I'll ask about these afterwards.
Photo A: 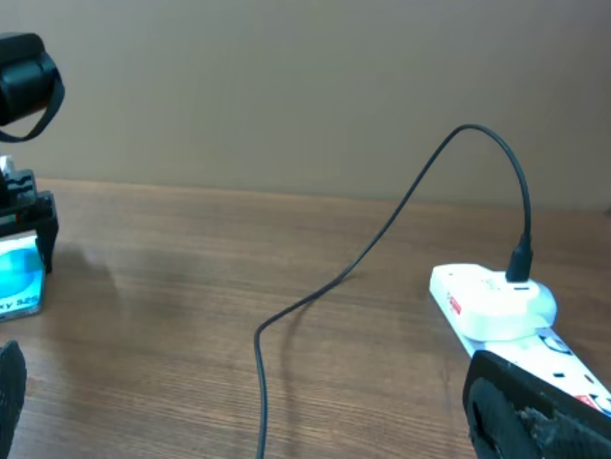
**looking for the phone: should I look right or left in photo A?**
left

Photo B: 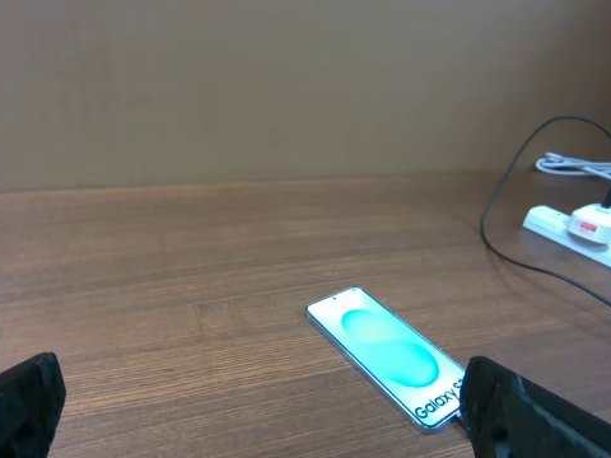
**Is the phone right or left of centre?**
right

